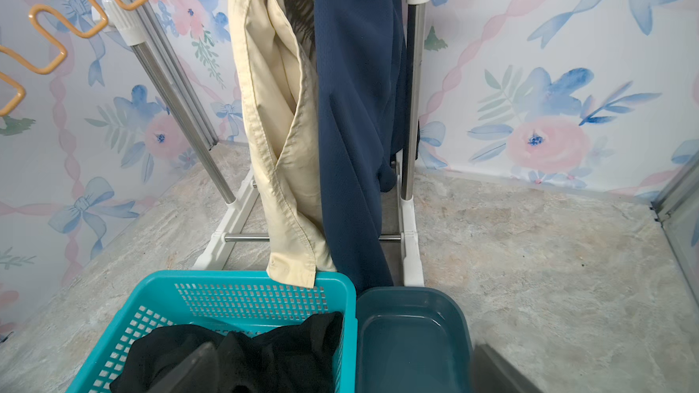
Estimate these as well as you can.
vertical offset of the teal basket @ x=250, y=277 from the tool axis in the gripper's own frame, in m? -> Down: 0.180 m.
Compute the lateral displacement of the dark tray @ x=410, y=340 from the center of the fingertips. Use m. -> Right: 0.091 m.
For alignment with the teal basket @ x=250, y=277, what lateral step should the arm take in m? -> Left: 0.154 m.
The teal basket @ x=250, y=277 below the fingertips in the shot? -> No.
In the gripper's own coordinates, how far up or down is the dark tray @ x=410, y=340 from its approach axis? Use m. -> Down: 0.267 m.
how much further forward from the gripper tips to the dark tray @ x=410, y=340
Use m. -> 0.220 m.
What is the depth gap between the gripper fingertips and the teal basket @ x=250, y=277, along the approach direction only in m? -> 0.253 m.
